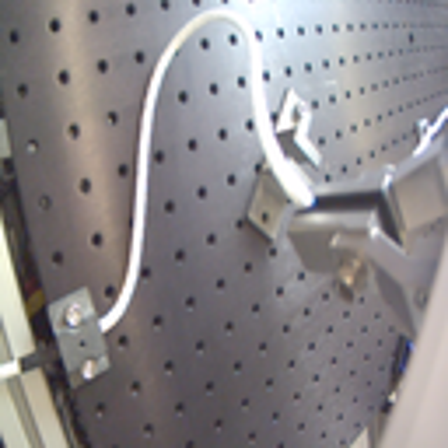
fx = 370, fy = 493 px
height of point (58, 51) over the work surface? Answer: Its height is 0cm.
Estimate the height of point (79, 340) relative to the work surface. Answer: It's 2cm up.
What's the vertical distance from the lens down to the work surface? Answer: The camera is at 21cm.
